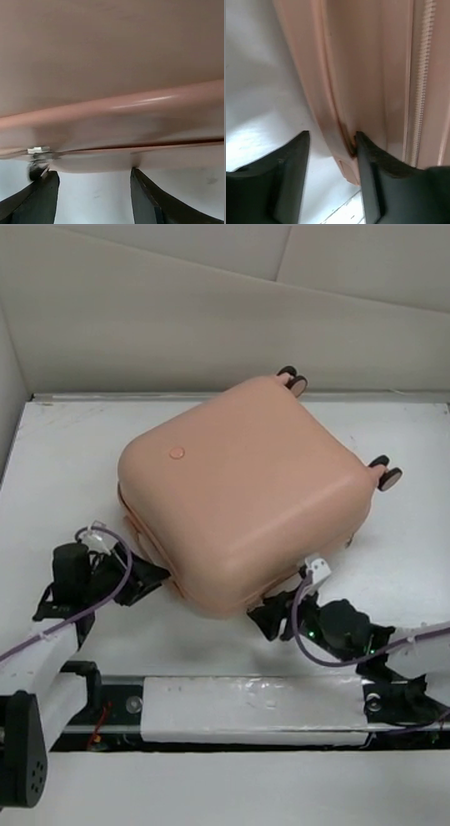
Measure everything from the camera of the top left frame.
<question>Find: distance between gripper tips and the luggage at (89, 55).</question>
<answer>about 9.4 cm</answer>
